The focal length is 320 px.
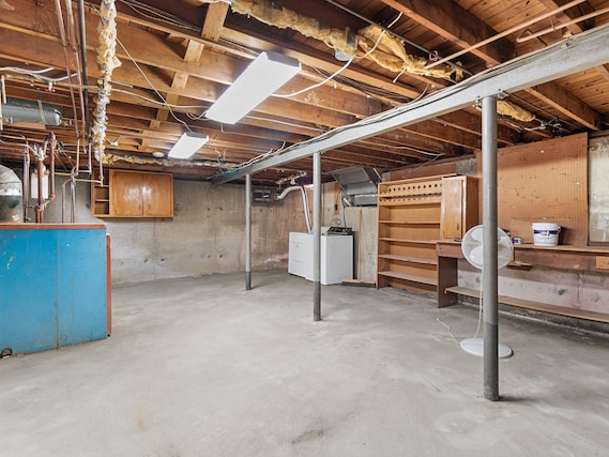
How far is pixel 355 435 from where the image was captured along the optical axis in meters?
1.70

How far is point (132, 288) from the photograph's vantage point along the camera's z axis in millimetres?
5834

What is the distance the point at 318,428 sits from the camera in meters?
1.77

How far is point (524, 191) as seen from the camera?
3955mm

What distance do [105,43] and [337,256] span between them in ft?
16.0

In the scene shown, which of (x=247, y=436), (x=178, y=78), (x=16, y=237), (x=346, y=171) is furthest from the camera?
(x=346, y=171)

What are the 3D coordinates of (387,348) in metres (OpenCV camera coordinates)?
(0.76, 1.08, 2.89)

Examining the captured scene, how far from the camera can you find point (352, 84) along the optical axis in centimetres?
249

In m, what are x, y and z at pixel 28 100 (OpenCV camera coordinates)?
(-2.29, -1.07, 2.81)

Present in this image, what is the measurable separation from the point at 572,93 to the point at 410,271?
10.8 ft

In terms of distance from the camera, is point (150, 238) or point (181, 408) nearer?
point (181, 408)

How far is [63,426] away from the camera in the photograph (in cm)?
185

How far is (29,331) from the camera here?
9.64ft

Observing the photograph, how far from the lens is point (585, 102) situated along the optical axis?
292 centimetres

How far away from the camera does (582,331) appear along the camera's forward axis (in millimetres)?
3330

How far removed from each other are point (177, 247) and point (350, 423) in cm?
601

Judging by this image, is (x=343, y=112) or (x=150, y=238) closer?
(x=343, y=112)

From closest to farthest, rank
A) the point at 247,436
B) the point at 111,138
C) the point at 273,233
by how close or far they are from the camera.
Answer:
the point at 247,436 < the point at 111,138 < the point at 273,233

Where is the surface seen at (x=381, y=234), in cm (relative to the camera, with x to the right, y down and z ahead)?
(135, 11, 558)

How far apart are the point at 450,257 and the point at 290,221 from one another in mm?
4707

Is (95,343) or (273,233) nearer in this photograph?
(95,343)

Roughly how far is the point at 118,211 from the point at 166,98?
412 cm

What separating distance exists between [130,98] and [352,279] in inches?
176
